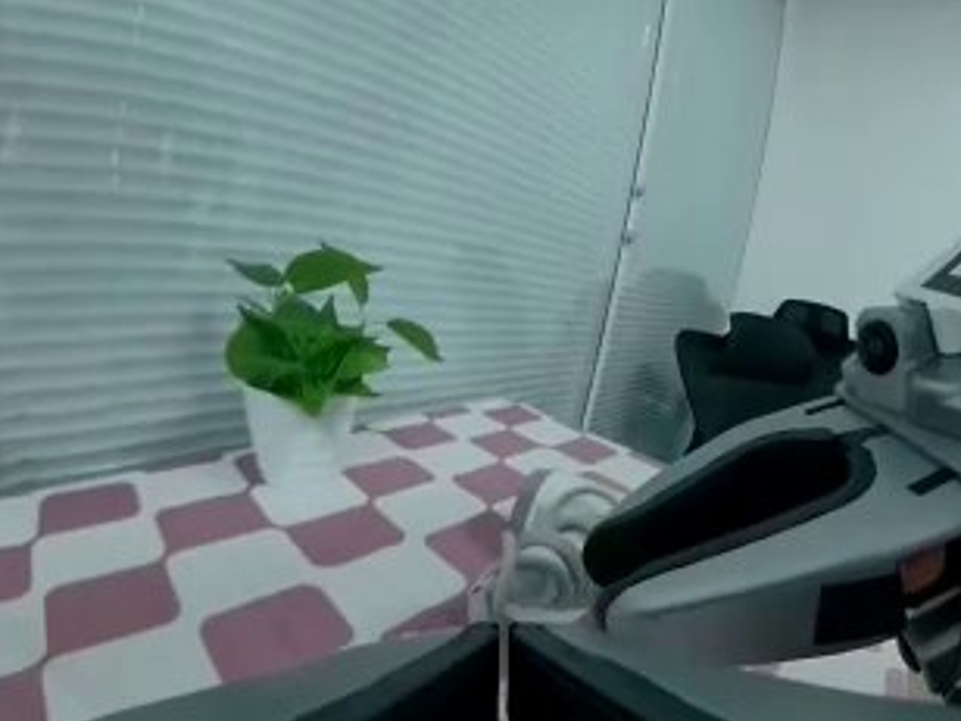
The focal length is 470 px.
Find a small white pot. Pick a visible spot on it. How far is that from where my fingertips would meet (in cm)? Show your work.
Where the fingertips would meet: at (530, 610), depth ≈ 11.0 cm
Small white pot: at (297, 447), depth ≈ 37.5 cm
Forward = object depth − fingertip depth = 37.5 − 11.0 = 26.5 cm
Right of the fingertips ≈ -17.6 cm
Down from the fingertips ≈ -0.9 cm
Distance = √(forward² + right² + down²) = √(26.5² + (-17.6)² + (-0.9)²) = 31.8 cm
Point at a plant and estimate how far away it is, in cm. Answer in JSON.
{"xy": [291, 348], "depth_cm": 37.5}
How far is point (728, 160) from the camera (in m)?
1.354
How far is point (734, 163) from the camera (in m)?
1.413
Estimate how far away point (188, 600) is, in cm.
25.1
